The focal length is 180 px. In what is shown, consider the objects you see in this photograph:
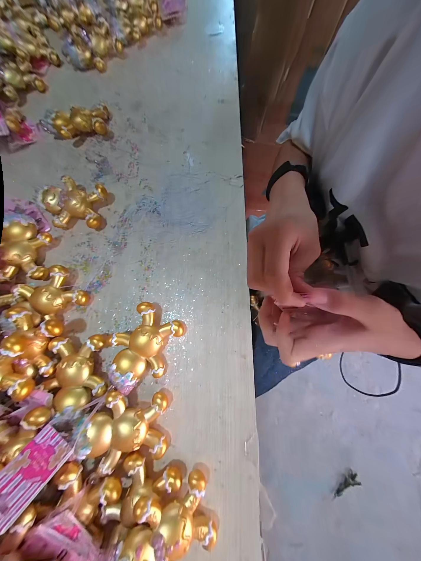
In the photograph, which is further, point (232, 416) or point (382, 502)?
point (382, 502)

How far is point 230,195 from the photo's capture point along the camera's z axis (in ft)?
1.019

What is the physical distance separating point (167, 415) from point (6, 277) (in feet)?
1.003

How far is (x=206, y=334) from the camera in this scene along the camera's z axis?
261 mm

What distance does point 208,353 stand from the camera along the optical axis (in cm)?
25.6

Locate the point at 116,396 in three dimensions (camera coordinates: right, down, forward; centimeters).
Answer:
(-11.4, 14.2, 21.8)

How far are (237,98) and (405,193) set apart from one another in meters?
0.388

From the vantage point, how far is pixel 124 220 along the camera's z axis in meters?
0.305

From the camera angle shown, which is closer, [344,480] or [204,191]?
[204,191]

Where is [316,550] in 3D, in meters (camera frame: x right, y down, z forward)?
(0.437, 1.114, 0.737)

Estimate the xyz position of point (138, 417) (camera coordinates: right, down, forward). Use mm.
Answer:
(-86, 163, 213)

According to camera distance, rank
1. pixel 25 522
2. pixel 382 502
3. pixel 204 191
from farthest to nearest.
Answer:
pixel 382 502 > pixel 204 191 > pixel 25 522

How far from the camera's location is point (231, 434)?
0.232 metres

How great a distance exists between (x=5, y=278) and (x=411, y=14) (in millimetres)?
491

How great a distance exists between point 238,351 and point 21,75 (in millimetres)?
655

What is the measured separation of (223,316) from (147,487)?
0.215 m

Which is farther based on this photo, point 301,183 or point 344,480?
point 344,480

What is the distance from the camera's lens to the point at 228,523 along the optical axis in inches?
8.38

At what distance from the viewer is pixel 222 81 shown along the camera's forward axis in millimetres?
359

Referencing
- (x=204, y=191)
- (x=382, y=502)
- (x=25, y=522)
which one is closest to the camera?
(x=25, y=522)

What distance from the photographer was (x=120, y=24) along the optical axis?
0.378 meters

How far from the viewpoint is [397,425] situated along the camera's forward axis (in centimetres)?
86.0

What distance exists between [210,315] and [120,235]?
0.199m
